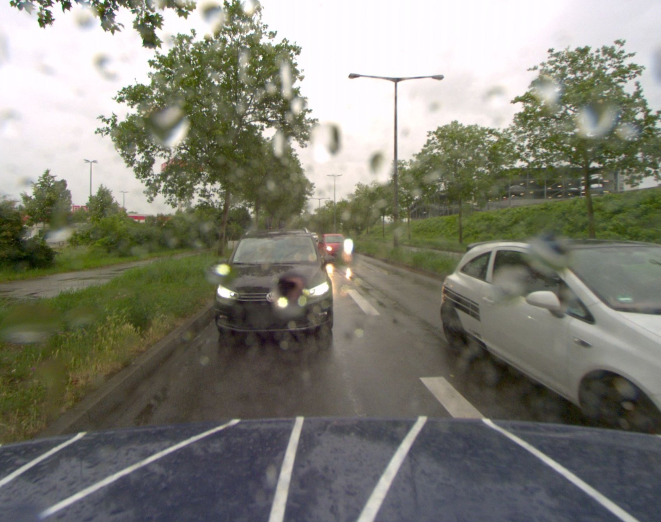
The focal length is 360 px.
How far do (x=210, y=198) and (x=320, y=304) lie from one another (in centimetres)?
1537

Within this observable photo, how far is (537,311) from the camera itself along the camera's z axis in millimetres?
3163

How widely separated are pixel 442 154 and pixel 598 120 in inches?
591

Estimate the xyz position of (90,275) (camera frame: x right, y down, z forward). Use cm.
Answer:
(-980, 59, 1410)

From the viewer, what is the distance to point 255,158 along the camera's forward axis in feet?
57.3

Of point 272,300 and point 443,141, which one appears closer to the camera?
point 272,300

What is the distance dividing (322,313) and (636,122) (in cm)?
1767

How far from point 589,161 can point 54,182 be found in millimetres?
34048

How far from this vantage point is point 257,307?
4866 mm

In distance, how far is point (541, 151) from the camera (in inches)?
836

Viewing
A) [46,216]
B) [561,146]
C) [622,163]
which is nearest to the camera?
[622,163]

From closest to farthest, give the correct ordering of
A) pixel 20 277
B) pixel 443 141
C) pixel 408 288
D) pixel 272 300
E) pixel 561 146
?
pixel 272 300
pixel 408 288
pixel 20 277
pixel 561 146
pixel 443 141

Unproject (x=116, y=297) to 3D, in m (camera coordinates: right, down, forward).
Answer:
(-5.40, 0.92, 8.78)

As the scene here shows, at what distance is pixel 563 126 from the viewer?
19.6 m

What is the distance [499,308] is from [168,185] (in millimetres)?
15236

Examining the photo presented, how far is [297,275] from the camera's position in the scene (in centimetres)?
555

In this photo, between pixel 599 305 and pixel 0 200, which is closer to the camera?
pixel 599 305

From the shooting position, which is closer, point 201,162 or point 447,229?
point 201,162

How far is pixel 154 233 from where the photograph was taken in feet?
84.9

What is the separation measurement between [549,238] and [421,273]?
32427 mm

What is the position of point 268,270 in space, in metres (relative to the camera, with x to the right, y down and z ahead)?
(-1.04, 0.16, 5.97)

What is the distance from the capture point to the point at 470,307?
170 inches

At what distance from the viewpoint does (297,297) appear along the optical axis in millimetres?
5038
